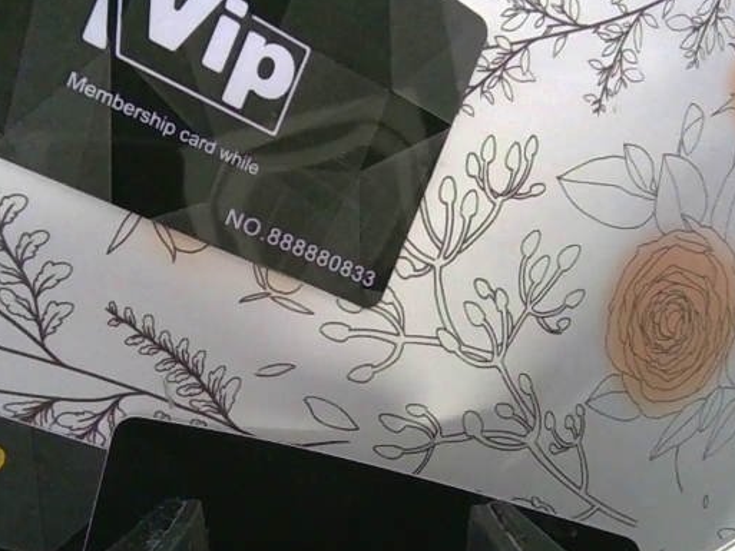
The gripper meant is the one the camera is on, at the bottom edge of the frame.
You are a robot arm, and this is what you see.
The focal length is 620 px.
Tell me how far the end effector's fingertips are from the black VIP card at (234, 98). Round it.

Around 7 centimeters to the black VIP card at (234, 98).

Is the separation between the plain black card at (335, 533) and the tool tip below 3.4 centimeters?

Yes

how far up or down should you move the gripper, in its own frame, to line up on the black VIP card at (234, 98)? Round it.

The up/down move of the end effector in its own frame that lines it up with the black VIP card at (234, 98) is 6 centimeters up.

